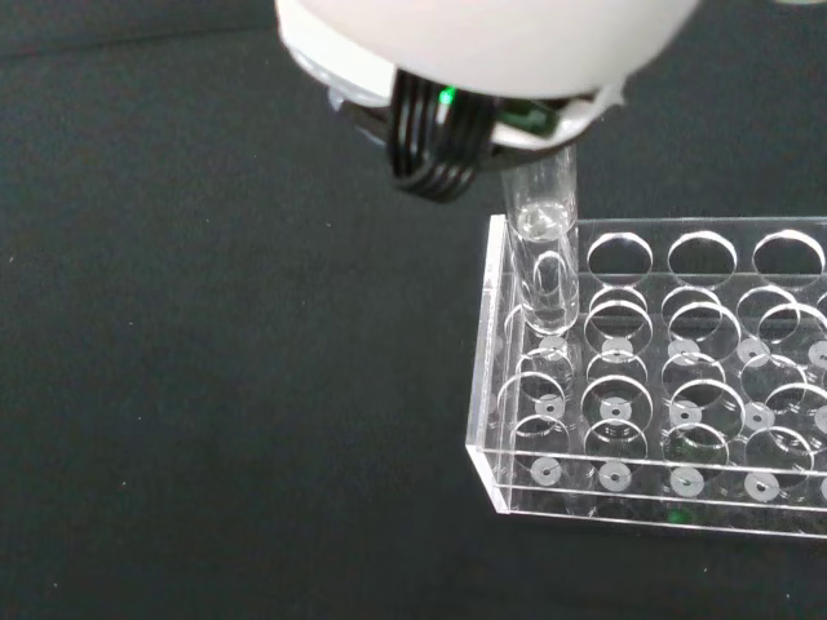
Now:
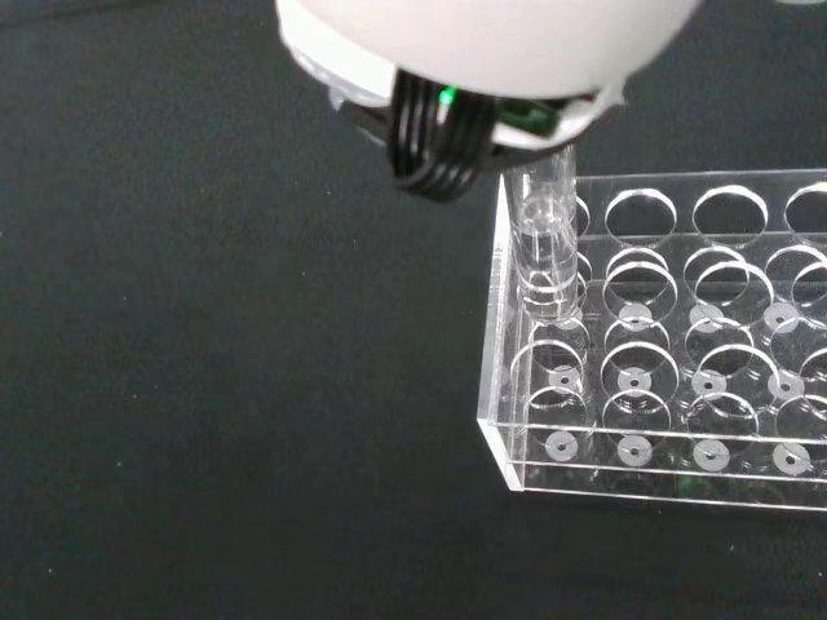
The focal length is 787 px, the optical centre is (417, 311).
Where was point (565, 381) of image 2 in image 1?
[550, 409]
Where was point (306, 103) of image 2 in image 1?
[309, 141]
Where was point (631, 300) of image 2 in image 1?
[612, 334]
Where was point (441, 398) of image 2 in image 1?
[433, 424]
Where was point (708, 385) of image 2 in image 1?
[685, 415]
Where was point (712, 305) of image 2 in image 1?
[688, 340]
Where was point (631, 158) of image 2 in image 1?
[615, 199]
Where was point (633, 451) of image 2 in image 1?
[614, 477]
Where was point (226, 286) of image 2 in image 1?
[229, 313]
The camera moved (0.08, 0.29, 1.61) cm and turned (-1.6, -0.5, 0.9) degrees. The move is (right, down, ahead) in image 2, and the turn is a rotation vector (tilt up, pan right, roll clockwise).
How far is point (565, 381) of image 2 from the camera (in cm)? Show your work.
Match in image 1: (550, 409)
Lens distortion: small
With the camera's turn undone = (550, 409) rotated by (1.6, 0.5, -0.9) degrees = (558, 385)
Parallax in x = 558 − 565 = -7 px, too small to triangulate
Depth ≈ 27.3 cm
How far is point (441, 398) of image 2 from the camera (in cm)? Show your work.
Match in image 1: (433, 424)
Lens distortion: small
With the camera's turn undone = (433, 424) rotated by (1.6, 0.5, -0.9) degrees = (441, 401)
Parallax in y = 401 − 398 = 3 px, too small to triangulate
Depth ≈ 29.0 cm
